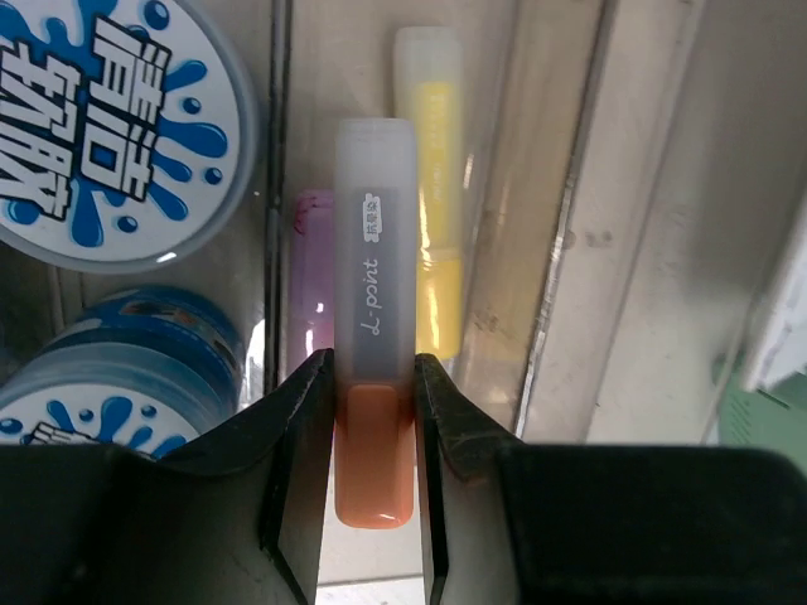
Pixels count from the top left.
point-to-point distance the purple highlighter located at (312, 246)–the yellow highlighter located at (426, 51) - 0.08 m
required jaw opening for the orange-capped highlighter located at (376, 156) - 0.02 m
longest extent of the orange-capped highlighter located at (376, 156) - 0.11 m
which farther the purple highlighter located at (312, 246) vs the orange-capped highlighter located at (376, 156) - the purple highlighter
